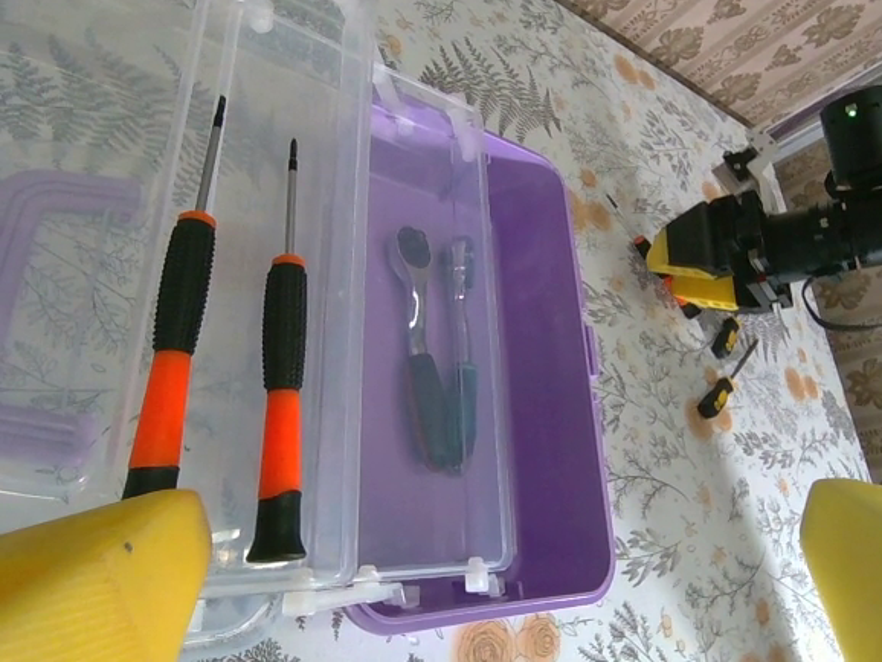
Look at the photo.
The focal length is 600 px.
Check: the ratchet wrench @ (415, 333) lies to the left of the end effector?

yes

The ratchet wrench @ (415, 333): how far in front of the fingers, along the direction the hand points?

Around 0.243 metres forward.

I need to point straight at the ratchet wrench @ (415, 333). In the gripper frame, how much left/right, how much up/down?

The gripper should go 0.049 metres left and 0.104 metres down.

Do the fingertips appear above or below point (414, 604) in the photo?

The fingertips appear above point (414, 604) in the photo.

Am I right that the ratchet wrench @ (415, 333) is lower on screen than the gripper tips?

No.

